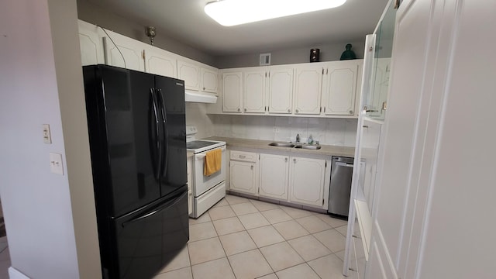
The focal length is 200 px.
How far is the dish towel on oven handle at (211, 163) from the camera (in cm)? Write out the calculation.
Edge pixels: (213, 149), (212, 174)
Real size ≈ 35.2 cm
Size in pixels = √((213 - 212)² + (174 - 149)²) = 25 px
Distance = focal length · real size / size in pixels = 200 · 35.2 / 25 = 281.6 cm
